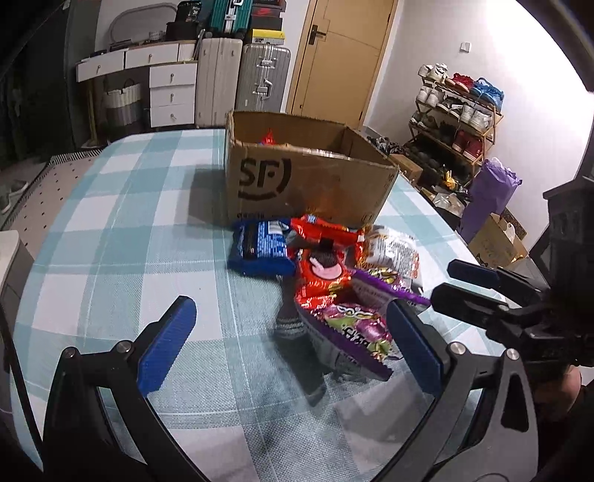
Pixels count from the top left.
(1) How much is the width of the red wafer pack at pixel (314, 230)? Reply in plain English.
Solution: 2.2 cm wide.
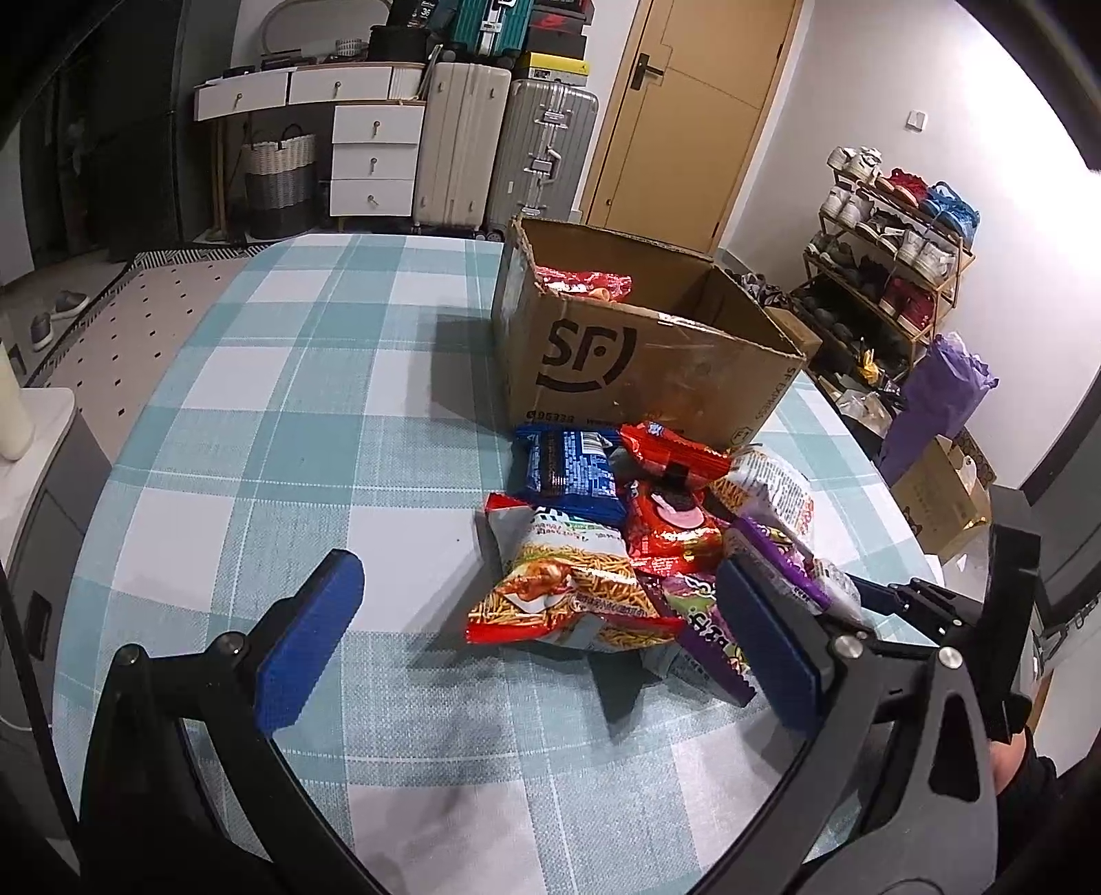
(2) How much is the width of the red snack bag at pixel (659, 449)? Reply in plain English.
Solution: 2.6 cm wide.
